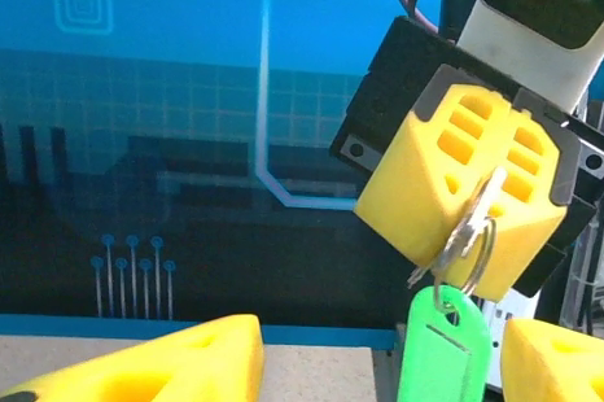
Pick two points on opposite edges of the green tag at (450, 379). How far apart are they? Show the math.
Real span ≈ 1.8 cm
Endpoints: (401, 372), (485, 385)
Span in pixels = √((485 - 401)² + (385 - 372)²) = 85 px
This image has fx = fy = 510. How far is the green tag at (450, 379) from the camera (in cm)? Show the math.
Distance from the camera = focal length × real span / span in pixels = 510 × 1.8 / 85 = 10.8 cm
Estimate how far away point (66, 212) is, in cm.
75.4
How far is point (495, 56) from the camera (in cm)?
18.9
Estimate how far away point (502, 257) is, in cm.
12.6
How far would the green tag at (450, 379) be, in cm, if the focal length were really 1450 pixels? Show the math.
Distance from the camera = focal length × real span / span in pixels = 1450 × 1.8 / 85 = 30.7 cm
